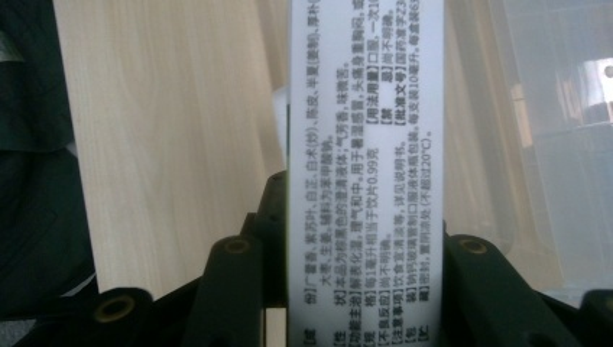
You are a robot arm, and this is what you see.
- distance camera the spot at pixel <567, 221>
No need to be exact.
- 32 cm
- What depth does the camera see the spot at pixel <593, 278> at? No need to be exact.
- 33 cm
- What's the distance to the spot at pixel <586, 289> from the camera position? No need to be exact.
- 32 cm
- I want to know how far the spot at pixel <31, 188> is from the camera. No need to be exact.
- 32 cm
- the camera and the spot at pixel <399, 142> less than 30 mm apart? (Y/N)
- N
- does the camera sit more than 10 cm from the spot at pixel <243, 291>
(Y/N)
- N
